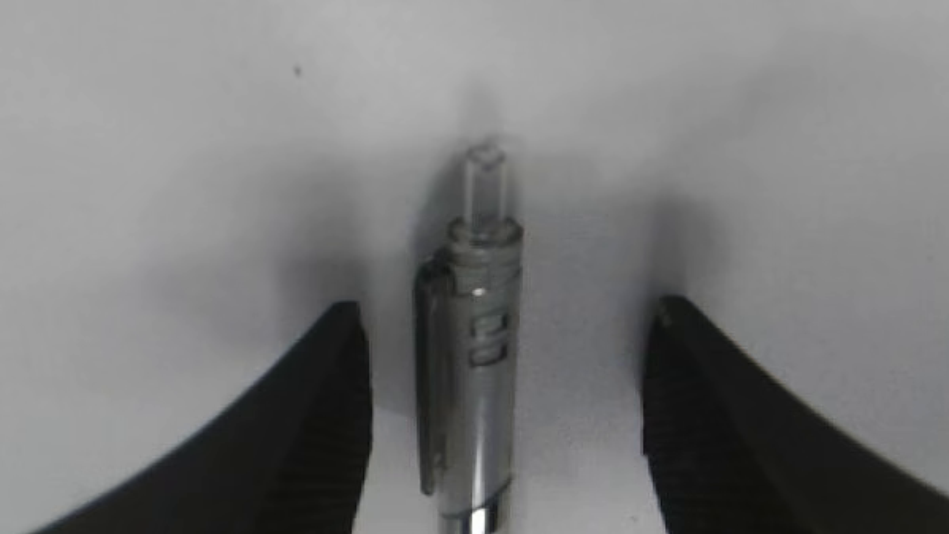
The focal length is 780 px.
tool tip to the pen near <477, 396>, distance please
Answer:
1.2 centimeters.
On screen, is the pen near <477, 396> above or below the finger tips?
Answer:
Below.
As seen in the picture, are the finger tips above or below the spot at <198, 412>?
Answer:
Above.
